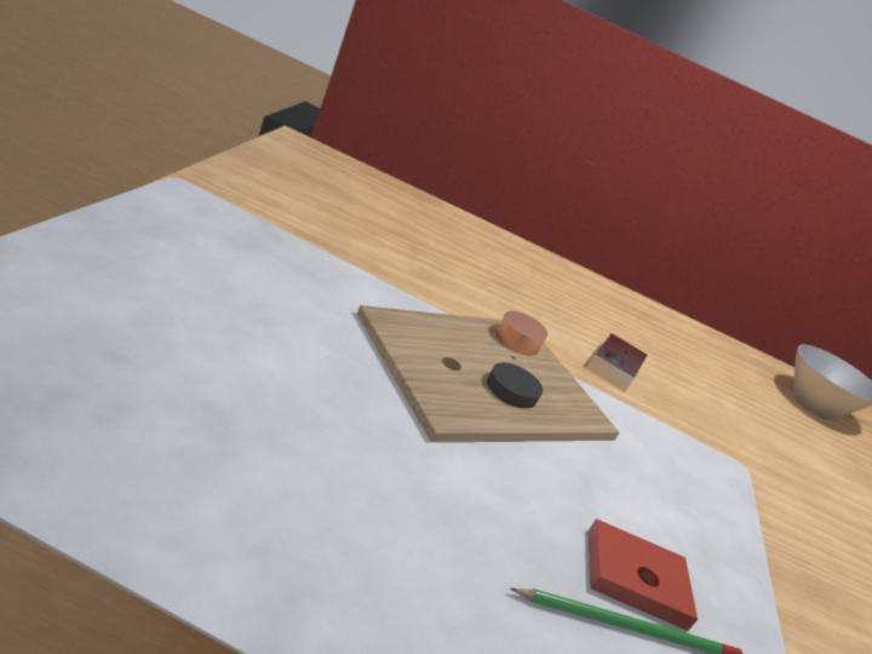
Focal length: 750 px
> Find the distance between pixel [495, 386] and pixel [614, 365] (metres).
0.161
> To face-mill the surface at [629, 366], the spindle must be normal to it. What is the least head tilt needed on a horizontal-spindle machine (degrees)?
88
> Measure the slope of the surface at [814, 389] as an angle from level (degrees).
62
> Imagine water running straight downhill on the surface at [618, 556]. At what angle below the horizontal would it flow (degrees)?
0
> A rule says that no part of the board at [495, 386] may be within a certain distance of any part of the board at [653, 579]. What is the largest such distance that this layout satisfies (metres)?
0.081
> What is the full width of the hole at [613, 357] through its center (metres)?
0.020
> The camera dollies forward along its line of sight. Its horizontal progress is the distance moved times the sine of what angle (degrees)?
63
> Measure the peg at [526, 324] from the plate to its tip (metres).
0.018
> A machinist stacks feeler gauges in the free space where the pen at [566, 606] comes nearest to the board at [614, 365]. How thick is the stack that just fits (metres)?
0.265
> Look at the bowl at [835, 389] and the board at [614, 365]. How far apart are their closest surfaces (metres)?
0.190
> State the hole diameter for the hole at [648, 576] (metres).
0.015
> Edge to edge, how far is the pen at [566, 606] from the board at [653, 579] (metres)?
0.007
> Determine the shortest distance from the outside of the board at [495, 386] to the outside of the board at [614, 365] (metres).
0.043
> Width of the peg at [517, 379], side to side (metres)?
0.042
